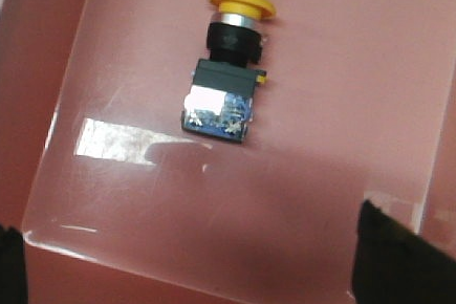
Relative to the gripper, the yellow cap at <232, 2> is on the right.
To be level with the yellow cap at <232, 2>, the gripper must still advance 7 inches.
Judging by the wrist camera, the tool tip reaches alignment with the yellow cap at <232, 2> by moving up.
